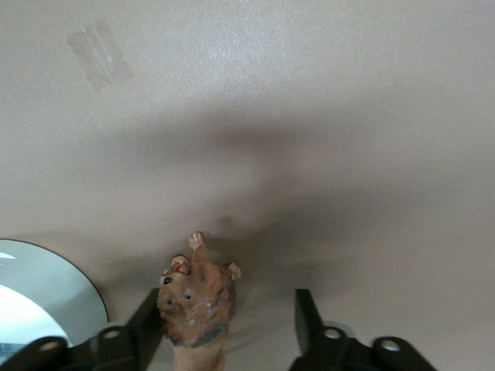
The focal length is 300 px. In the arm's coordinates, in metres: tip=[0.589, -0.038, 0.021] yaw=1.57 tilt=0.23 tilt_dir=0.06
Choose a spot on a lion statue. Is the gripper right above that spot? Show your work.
Lion statue: at (197, 305)
Spot straight below the gripper: (231, 302)
Error right in the picture ≈ -0.011 m
Error up in the picture ≈ 0.026 m
Picture right, in the arm's axes = (cos(yaw), sin(yaw)) = (cos(1.57), sin(1.57)) = (0.001, 1.000)
Picture up, in the arm's axes = (-sin(yaw), cos(yaw)) = (-1.000, 0.001)
Move = error right · picture right + error up · picture up = -0.011 · (0.001, 1.000) + 0.026 · (-1.000, 0.001) = (-0.026, -0.011) m
Goal = tip + move = (0.589, -0.038) + (-0.026, -0.011) = (0.563, -0.049) m
Length of the move = √((-0.026)² + (-0.011)²) = 0.028 m
Lined up (within 0.02 m)? 0.028 ≥ 0.02, so no
